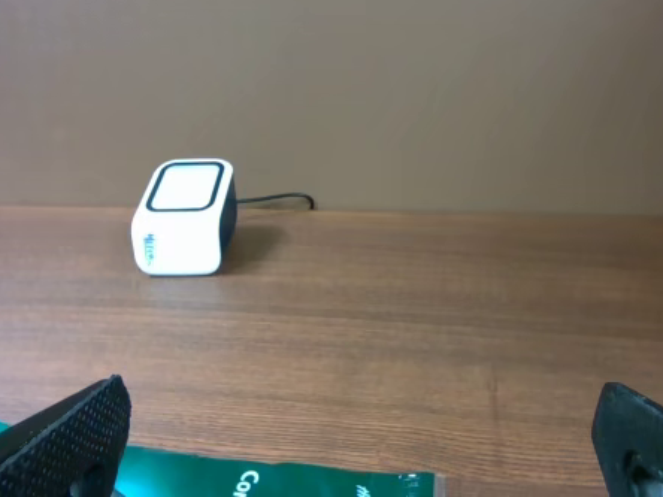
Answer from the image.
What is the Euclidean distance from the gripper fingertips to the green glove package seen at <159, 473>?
It's 24.4 centimeters.
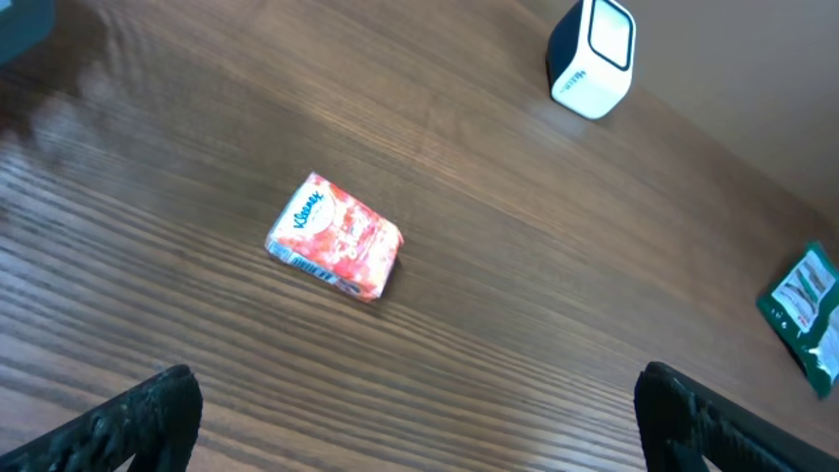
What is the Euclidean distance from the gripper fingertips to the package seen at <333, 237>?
It's 16.4 centimeters.
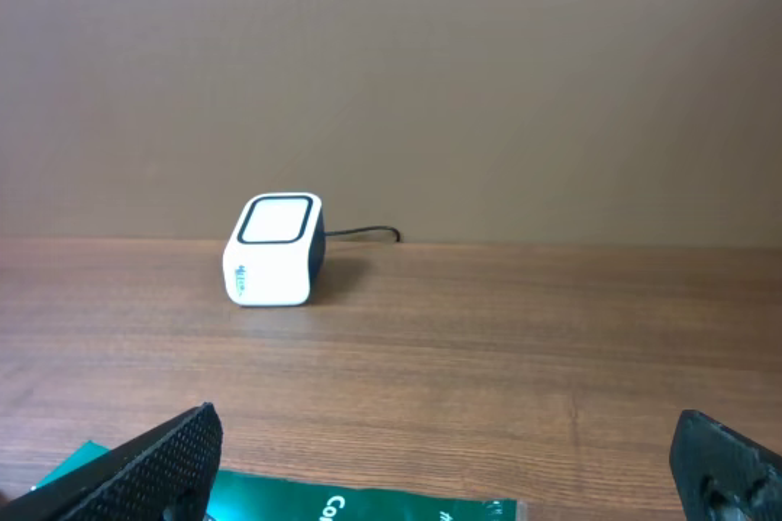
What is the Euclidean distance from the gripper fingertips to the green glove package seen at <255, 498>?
It's 24.3 centimeters.
